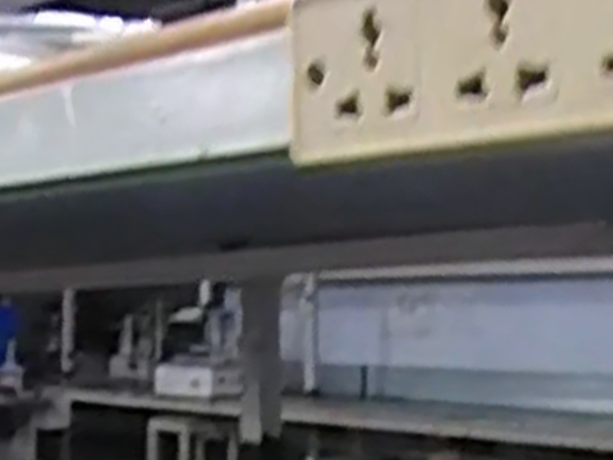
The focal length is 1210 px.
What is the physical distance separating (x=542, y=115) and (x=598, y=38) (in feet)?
0.076

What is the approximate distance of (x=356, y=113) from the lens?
34.5 cm

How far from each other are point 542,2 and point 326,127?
0.261ft

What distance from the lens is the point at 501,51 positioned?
305mm

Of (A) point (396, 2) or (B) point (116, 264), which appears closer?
(A) point (396, 2)

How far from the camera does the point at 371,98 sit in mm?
338

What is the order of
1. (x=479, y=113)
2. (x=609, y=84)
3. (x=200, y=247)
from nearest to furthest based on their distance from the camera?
(x=609, y=84) → (x=479, y=113) → (x=200, y=247)

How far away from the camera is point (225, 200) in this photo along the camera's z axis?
1.671 metres

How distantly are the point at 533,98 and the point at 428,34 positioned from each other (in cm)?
4.1

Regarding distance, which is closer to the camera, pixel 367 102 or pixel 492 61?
pixel 492 61

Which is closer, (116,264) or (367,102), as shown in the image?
(367,102)

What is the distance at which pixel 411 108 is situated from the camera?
0.331 meters

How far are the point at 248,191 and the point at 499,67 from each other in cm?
136.4

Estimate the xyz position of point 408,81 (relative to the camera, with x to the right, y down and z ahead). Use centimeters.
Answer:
(2.8, -4.1, 33.1)

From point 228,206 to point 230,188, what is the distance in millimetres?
34

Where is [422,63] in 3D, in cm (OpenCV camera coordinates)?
(3.1, -4.5, 32.7)

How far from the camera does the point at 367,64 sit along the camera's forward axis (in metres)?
0.339

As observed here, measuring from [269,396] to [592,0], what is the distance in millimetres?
1448

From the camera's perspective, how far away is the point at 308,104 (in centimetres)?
35.8

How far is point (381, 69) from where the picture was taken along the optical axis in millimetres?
337

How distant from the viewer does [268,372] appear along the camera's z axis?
1678 millimetres

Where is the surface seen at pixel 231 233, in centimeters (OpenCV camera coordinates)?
(-10.5, 0.5, 170.8)

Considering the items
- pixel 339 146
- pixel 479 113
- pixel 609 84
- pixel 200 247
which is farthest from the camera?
pixel 200 247
